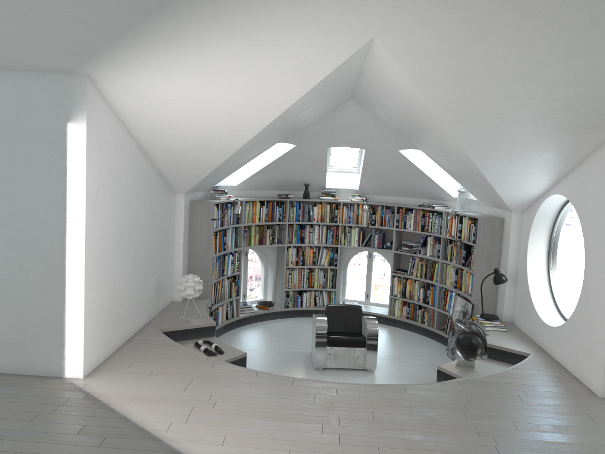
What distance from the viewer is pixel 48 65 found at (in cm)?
426

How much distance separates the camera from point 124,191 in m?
5.28

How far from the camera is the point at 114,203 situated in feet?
16.6

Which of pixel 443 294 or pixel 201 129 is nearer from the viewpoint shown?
pixel 201 129

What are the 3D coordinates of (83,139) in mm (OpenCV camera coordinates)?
(-1838, -603, 4385)

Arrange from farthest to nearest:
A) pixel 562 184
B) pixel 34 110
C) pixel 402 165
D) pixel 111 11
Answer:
pixel 402 165 → pixel 562 184 → pixel 34 110 → pixel 111 11

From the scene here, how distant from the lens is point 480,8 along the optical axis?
130 inches

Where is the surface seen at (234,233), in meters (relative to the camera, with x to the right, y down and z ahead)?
(-1.06, 0.35, 8.18)

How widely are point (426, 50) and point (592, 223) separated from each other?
262 cm

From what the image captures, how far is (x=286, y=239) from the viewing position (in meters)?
8.83

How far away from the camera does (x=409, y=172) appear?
8170 millimetres

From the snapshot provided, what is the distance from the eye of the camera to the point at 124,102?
4754 mm

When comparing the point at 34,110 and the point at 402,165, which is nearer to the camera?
the point at 34,110

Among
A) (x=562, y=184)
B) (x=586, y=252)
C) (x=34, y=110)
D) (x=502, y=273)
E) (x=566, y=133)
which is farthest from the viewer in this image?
(x=502, y=273)

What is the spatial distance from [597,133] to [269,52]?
10.0 feet

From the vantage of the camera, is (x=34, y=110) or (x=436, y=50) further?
(x=34, y=110)

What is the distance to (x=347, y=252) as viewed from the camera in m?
9.38

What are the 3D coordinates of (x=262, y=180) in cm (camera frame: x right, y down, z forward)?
(-65, -50, 852)

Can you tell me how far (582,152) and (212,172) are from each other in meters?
4.04

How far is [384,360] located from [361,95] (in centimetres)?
362

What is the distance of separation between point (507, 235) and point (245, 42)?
187 inches

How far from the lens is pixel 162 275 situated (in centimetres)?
666

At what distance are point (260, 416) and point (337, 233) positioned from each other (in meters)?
5.26
